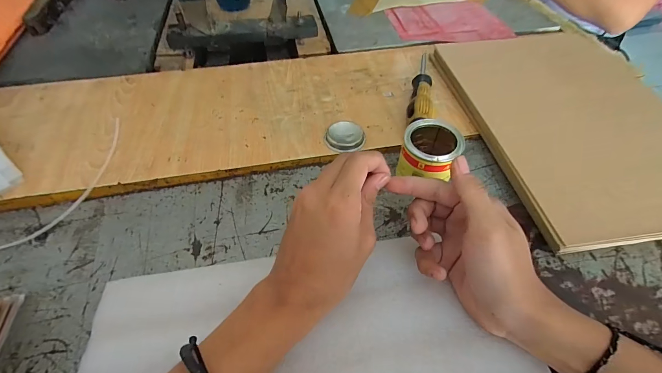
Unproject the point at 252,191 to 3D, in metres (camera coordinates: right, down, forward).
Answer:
(-0.085, 0.005, 0.342)

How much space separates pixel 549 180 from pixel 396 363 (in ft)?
1.118

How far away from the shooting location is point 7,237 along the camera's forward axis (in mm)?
311

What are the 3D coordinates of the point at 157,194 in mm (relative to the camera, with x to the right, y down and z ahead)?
(-189, 9, 342)

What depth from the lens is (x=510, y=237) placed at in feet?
0.693

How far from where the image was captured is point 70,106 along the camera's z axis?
1.379ft

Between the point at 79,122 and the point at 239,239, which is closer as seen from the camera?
the point at 239,239

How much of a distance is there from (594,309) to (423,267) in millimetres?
150

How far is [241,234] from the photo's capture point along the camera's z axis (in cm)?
31.0

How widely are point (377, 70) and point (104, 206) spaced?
39.5 cm

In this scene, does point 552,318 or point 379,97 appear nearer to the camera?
point 552,318

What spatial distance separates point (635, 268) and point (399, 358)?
0.758 ft

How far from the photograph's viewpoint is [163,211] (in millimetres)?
328

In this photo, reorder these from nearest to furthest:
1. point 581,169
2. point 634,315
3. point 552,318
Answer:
point 552,318
point 634,315
point 581,169

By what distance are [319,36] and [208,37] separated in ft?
0.597

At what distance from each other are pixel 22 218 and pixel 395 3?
0.670m

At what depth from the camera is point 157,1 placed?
2.062 feet

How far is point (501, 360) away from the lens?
0.231 m

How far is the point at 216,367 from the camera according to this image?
191 millimetres

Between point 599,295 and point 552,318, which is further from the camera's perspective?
point 599,295

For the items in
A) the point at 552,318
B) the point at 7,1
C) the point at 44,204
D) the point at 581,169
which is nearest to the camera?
the point at 552,318

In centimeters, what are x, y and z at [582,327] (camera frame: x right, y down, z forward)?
(16.1, 9.0, 20.1)

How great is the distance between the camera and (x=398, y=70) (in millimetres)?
475
